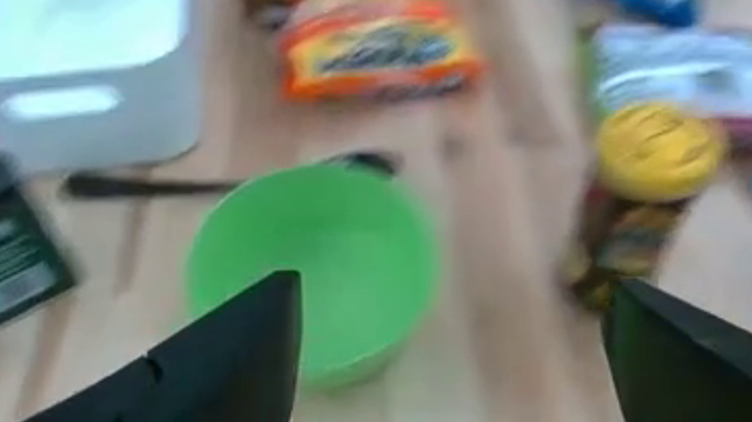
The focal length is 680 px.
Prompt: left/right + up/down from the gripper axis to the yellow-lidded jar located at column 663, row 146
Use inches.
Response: 4 inches to the right and 1 inch down.

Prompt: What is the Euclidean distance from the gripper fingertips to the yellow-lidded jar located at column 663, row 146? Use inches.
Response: 8 inches.

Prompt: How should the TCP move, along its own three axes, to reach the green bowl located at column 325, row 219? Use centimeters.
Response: The gripper should go 5 centimeters to the left, 9 centimeters down and 25 centimeters forward.

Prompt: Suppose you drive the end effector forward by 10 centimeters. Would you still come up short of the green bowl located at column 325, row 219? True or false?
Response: True.

